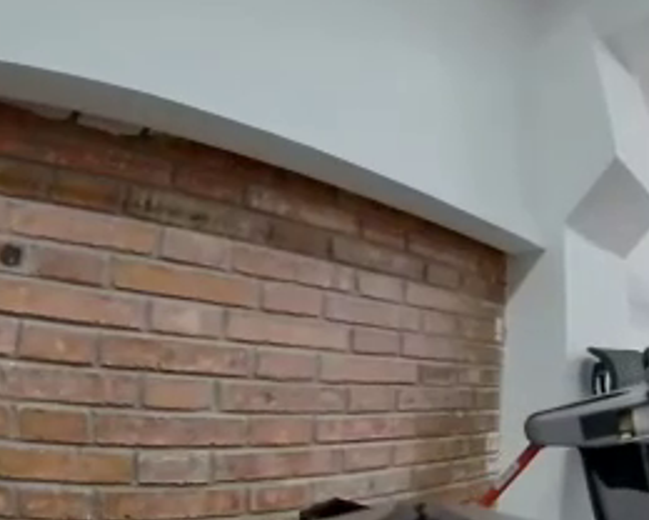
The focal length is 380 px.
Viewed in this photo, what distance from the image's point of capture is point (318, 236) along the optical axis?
2.427 ft

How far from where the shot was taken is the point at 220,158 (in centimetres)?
68.7

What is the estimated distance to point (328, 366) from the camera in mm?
688

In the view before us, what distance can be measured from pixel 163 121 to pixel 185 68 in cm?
8.5

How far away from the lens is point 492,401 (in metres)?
0.85

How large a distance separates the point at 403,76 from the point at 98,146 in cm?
57.4

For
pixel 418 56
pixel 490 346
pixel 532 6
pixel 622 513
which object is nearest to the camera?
pixel 622 513

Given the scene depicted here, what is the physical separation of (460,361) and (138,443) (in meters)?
0.69

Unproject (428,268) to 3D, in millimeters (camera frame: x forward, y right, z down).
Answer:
(845, 236, 17)

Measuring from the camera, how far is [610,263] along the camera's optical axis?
912 mm

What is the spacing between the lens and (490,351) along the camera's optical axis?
0.88 meters

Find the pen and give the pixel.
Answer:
(505, 478)

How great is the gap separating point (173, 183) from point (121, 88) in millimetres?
180

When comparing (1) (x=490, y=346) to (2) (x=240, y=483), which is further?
(1) (x=490, y=346)

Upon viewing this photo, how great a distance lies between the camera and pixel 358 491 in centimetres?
64.9

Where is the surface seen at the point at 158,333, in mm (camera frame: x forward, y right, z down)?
(580, -264, 109)

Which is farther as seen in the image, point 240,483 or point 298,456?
point 298,456

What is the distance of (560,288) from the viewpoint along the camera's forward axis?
0.80m
